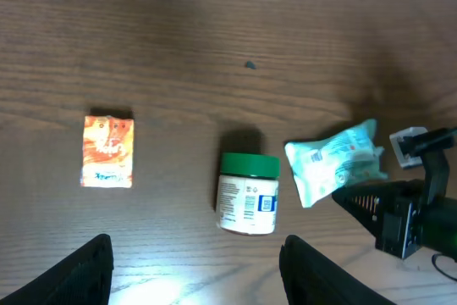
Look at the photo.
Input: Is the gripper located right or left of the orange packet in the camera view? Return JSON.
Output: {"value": "right"}
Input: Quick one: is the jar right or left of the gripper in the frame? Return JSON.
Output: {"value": "right"}
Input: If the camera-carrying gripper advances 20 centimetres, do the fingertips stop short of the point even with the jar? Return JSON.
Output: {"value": false}
